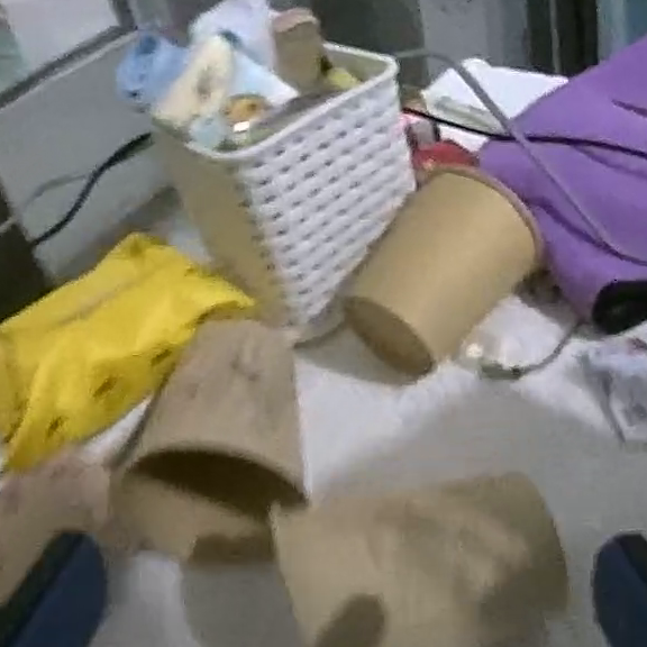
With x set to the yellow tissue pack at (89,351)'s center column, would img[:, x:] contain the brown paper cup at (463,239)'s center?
yes
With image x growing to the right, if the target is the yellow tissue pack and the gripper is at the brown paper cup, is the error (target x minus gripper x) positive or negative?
negative
